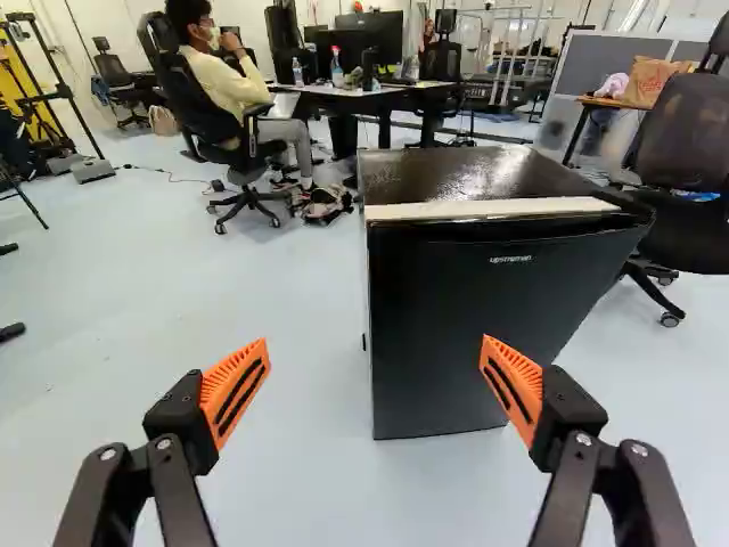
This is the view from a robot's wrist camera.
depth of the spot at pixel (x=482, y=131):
4.24 meters.
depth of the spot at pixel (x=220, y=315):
1.35 meters.
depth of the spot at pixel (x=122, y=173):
3.15 meters.
